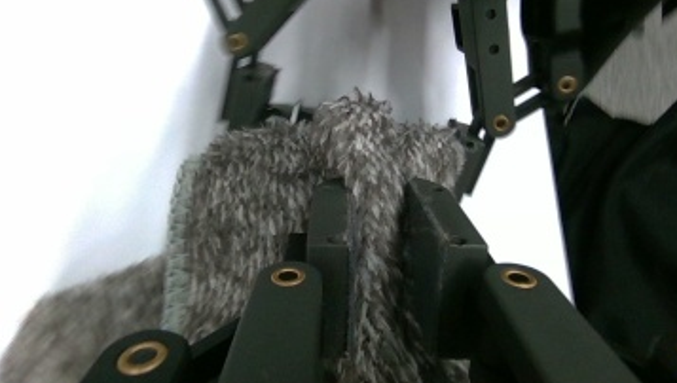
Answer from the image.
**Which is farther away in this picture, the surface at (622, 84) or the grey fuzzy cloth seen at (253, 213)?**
The surface at (622, 84)

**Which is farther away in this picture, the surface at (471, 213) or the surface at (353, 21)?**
The surface at (353, 21)

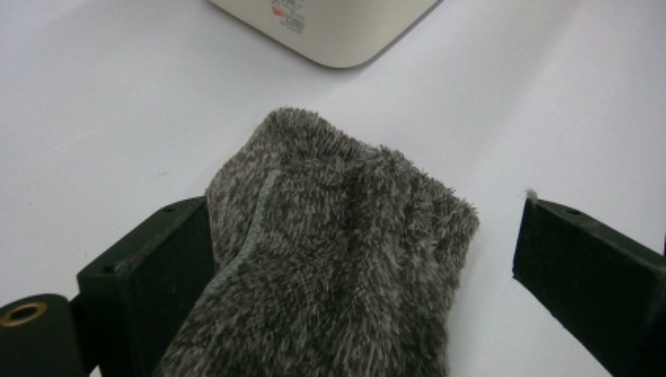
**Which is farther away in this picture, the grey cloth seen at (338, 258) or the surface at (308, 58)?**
The surface at (308, 58)

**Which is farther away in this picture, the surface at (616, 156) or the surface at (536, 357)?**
The surface at (616, 156)

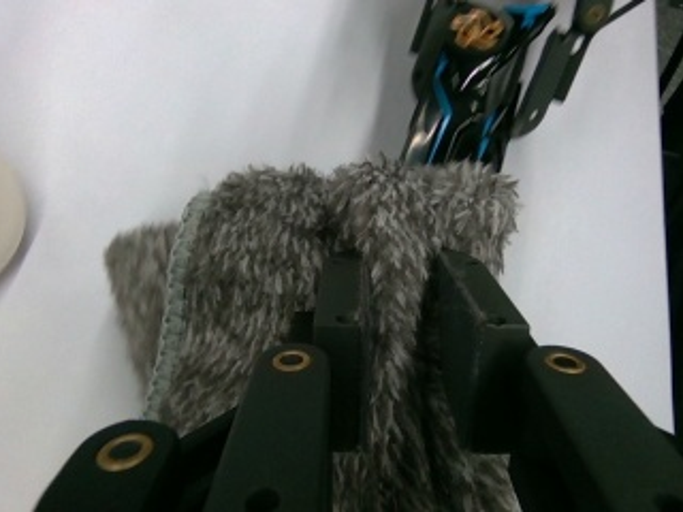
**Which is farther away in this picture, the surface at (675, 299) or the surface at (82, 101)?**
The surface at (675, 299)

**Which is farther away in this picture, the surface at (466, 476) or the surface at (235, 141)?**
The surface at (235, 141)

